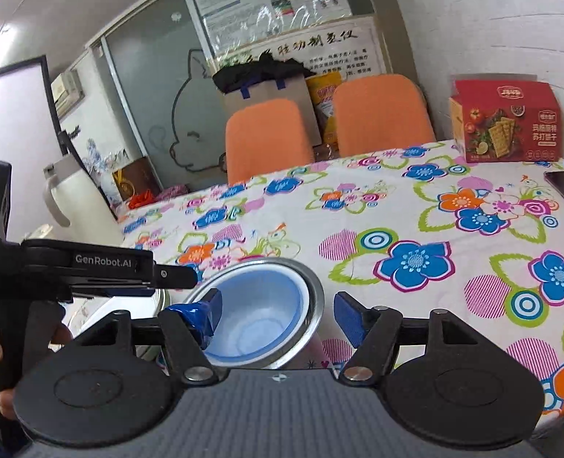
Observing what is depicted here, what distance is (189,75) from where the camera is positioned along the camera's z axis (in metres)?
1.41

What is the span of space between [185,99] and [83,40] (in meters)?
1.05

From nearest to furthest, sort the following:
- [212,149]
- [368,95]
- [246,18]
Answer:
[368,95] → [246,18] → [212,149]

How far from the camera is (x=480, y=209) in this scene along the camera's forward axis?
0.997 feet

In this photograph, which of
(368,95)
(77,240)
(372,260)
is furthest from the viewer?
(368,95)

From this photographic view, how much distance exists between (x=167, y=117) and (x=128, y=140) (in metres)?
0.41

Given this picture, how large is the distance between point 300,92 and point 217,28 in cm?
66.4

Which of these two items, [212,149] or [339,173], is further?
[212,149]

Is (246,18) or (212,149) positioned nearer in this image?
(246,18)

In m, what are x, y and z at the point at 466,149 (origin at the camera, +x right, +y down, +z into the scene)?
(0.342, -0.148, 0.405)

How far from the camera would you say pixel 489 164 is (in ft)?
1.28

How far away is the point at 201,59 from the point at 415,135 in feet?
4.15

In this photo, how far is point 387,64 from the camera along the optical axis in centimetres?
118.2

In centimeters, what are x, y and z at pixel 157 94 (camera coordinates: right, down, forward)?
(-82.1, -88.9, 150.3)

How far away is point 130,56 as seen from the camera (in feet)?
4.47

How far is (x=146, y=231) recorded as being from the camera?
0.60 metres

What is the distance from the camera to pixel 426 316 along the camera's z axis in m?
0.21

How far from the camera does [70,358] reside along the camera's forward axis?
0.05m

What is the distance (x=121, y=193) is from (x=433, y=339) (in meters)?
2.07

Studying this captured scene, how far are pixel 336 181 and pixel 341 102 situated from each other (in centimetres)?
59.1

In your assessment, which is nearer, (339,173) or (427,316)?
(427,316)

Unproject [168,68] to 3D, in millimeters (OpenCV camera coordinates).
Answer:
(-719, -1015, 1400)

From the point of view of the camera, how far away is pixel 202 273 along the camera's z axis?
38.1cm
